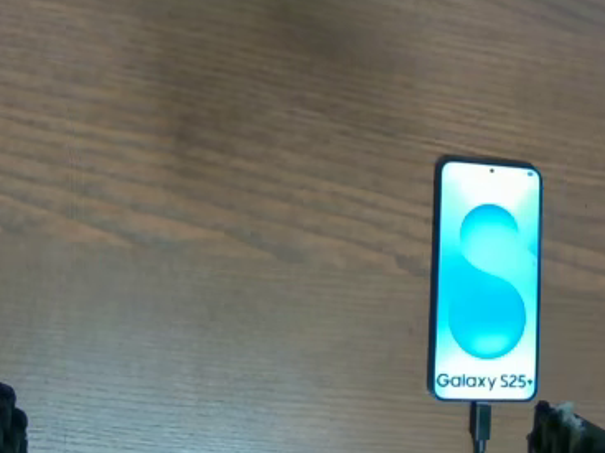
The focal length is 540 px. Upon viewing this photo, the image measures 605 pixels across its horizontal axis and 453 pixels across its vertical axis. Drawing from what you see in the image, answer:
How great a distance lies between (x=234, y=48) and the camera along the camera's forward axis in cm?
34.1

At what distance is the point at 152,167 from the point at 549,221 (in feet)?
0.890

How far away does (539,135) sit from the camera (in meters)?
0.385

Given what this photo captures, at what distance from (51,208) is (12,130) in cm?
5.0

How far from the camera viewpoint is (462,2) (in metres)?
0.381

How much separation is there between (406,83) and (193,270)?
0.188 m

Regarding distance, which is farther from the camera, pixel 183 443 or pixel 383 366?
pixel 383 366

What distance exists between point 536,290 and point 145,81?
0.941 ft

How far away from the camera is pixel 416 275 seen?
0.354 meters

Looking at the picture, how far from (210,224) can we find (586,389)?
28.3 centimetres

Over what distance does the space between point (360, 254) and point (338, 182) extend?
4.9 cm

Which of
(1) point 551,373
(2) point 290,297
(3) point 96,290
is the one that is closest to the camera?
(3) point 96,290

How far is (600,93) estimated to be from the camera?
0.400m

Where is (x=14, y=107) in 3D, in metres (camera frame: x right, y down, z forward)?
(-0.169, -0.069, 0.308)

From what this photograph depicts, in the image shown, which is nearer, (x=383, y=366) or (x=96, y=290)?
(x=96, y=290)

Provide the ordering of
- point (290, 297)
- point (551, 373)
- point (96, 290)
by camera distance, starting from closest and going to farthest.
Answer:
point (96, 290) < point (290, 297) < point (551, 373)

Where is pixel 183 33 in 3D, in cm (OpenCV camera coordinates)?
(-7.4, -12.0, 33.5)

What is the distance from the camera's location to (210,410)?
316mm

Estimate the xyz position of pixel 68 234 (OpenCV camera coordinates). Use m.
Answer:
(-0.137, 0.005, 0.307)

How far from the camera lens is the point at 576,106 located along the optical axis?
0.395 metres

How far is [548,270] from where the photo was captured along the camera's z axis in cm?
37.7

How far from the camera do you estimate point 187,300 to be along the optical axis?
12.56 inches

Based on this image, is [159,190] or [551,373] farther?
[551,373]
